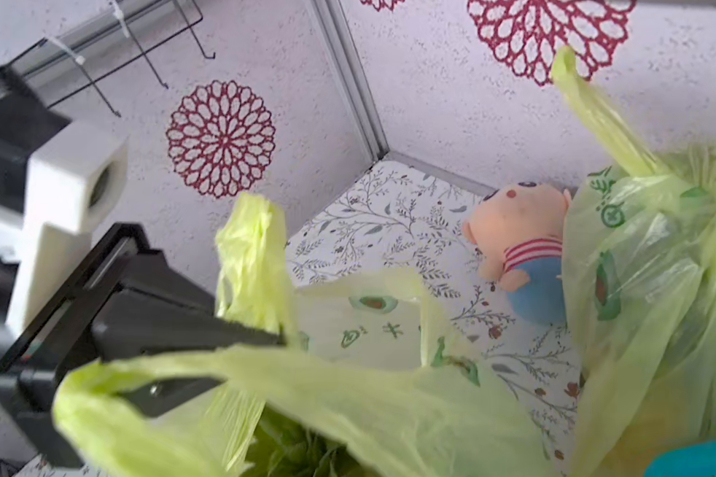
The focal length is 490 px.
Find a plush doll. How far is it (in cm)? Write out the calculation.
Position in the image: (512, 224)
Edge pixels: (512, 306), (518, 183)
Apparent span = √((518 − 512)² + (306 − 183)²) = 123 px
Real span ≈ 14.0 cm
Distance = focal length × real span ÷ apparent span = 490 × 14.0 ÷ 123 = 55.8 cm
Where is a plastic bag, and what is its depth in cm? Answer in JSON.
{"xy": [673, 224], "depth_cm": 31.8}
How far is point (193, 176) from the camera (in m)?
0.746
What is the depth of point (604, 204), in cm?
35.3
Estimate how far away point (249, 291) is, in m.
0.230
